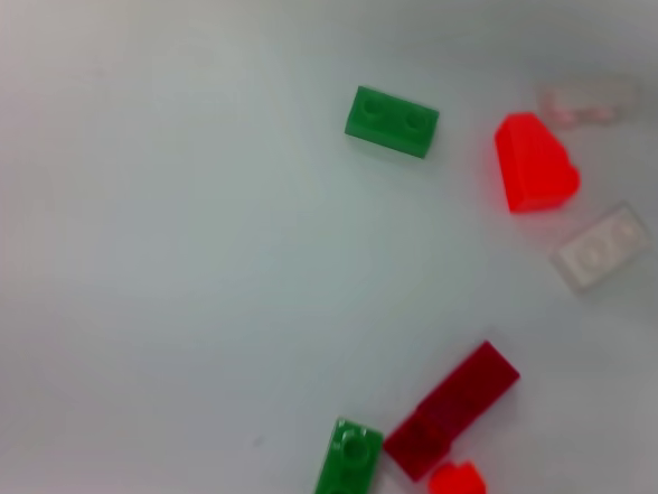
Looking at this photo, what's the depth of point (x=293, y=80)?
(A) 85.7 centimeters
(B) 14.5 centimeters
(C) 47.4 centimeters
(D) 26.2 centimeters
(D)
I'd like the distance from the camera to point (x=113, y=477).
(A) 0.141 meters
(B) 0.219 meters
(B)
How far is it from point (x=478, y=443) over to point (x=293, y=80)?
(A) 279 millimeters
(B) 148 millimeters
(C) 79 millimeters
(B)
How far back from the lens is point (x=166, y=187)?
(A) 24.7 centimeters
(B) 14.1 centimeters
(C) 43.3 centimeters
(A)
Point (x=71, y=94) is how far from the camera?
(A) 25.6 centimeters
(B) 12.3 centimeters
(A)
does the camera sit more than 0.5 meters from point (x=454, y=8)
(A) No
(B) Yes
(A)
